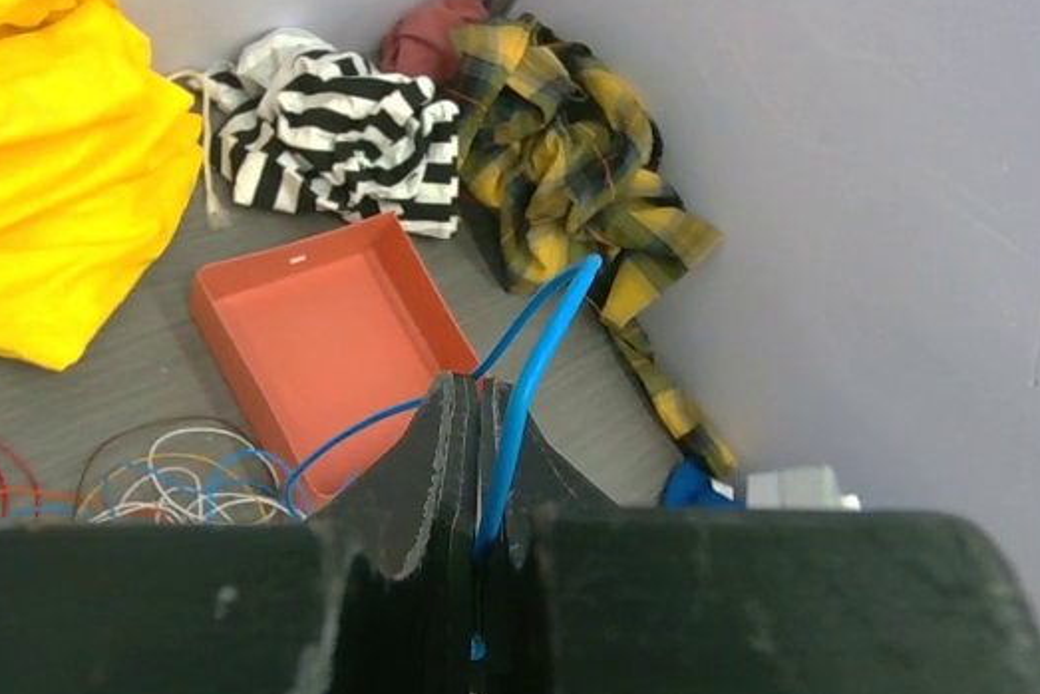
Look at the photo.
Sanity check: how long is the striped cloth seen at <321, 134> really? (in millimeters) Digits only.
225
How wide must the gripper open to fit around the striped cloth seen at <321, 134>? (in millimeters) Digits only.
142
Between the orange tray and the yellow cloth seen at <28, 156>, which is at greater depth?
orange tray
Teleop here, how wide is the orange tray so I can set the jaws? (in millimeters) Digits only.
194
